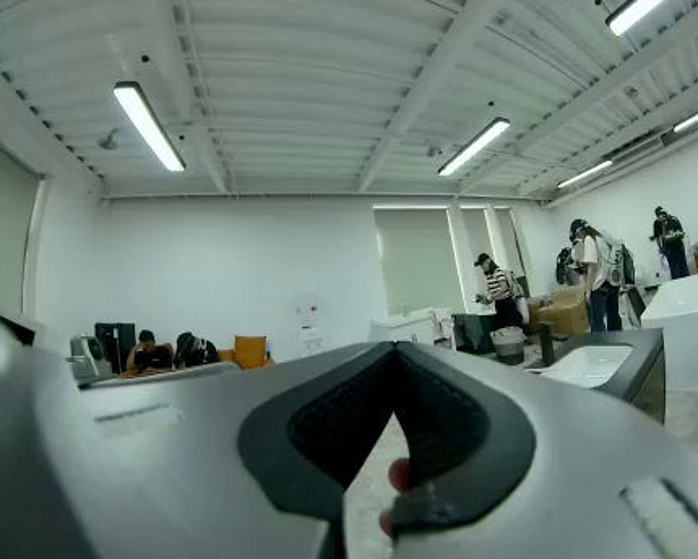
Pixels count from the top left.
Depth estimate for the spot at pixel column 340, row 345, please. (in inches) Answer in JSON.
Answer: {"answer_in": 130}
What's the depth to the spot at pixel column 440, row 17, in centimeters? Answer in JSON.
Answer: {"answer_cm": 91}
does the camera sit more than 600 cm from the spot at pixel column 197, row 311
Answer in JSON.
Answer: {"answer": false}
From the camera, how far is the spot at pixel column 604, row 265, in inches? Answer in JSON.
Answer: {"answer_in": 58}
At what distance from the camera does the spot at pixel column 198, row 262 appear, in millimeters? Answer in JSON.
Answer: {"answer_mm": 3037}
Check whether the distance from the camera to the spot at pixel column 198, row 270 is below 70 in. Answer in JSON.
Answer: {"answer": false}
